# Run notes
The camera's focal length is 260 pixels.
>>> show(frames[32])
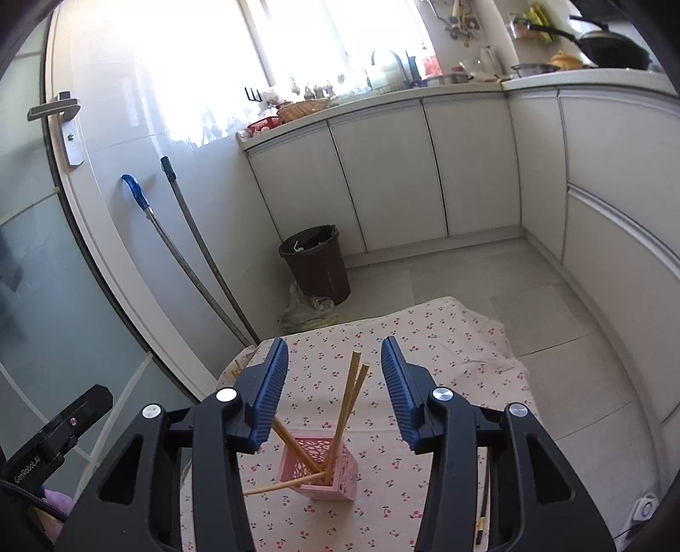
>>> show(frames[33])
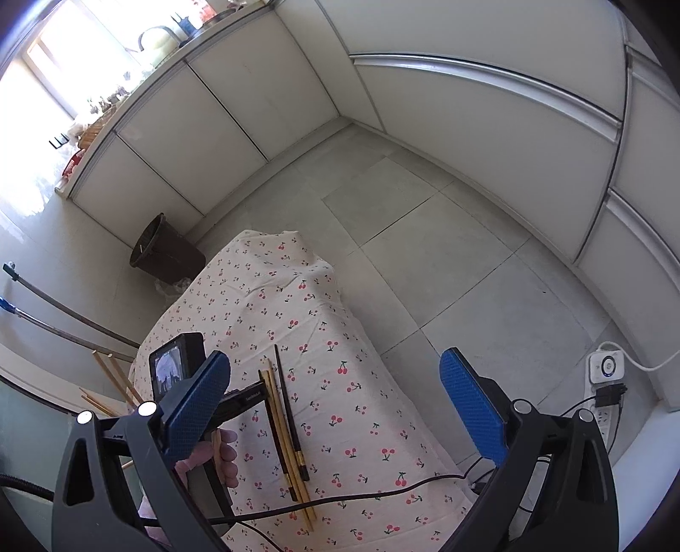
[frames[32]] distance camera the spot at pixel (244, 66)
1091 mm

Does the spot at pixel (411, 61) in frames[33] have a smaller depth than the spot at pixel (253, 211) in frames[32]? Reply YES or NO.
YES

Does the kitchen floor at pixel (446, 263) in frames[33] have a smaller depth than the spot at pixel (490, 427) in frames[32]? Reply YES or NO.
NO

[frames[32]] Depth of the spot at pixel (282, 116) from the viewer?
1052 mm

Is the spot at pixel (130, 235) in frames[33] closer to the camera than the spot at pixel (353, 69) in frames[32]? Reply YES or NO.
YES

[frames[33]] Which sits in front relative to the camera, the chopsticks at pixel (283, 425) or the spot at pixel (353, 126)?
The chopsticks at pixel (283, 425)

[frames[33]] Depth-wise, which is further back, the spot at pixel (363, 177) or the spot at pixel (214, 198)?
The spot at pixel (214, 198)

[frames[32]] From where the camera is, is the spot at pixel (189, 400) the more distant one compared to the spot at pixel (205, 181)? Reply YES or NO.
NO

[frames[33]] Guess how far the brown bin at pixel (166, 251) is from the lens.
892 mm

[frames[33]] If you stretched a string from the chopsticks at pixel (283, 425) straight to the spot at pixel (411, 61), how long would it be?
715 mm

